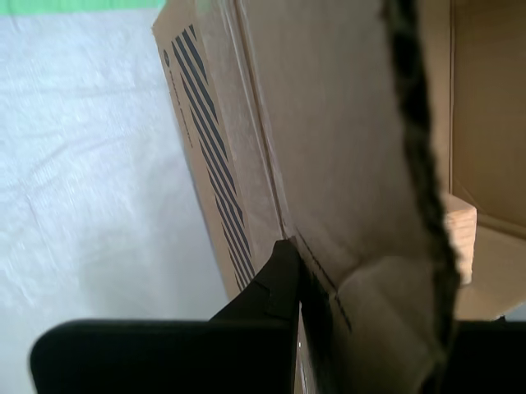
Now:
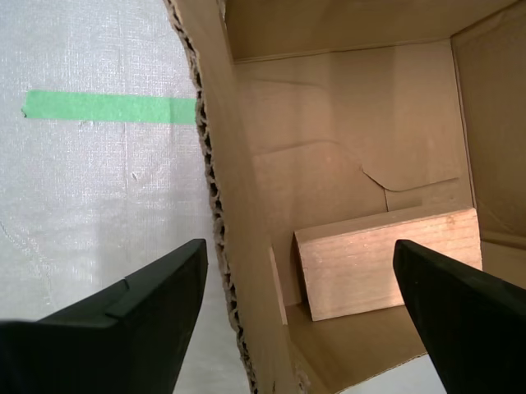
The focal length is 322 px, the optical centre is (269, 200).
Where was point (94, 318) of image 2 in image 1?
on the gripper
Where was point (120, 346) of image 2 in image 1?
on the gripper
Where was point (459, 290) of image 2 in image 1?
on the gripper
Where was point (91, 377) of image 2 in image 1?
on the gripper
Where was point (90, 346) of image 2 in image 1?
on the gripper
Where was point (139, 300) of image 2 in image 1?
on the gripper
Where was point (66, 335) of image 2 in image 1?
on the gripper
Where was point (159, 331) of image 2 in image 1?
on the gripper
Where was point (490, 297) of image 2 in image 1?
on the gripper
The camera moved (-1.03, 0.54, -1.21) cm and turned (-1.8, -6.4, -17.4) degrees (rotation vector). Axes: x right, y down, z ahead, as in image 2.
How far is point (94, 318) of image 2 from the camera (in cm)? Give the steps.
Same point in image 1: it moves with the camera, so can't triangulate
Depth ~ 5.5 cm
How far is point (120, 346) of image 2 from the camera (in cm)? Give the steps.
Same point in image 1: it moves with the camera, so can't triangulate
Depth ~ 5.3 cm
